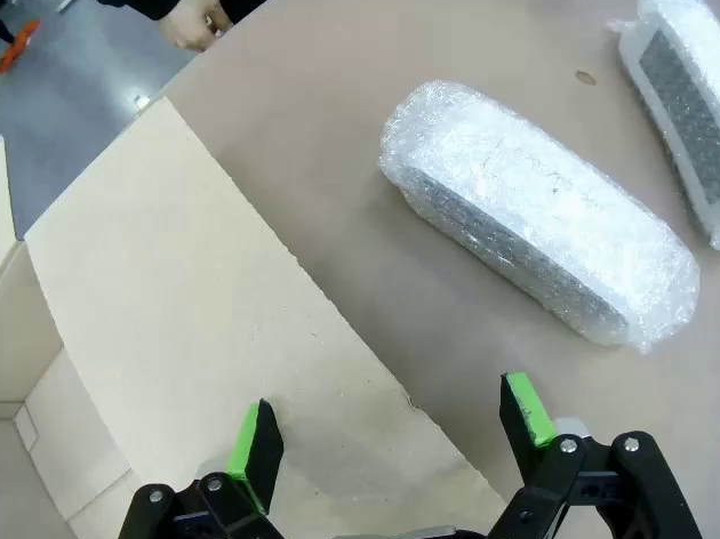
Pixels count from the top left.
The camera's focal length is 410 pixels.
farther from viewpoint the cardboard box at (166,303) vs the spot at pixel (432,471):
cardboard box at (166,303)
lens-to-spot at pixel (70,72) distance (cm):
147.0
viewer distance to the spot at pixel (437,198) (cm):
19.1
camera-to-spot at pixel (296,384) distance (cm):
14.4
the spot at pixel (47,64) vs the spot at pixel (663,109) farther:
spot at pixel (47,64)
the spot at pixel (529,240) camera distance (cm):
16.6
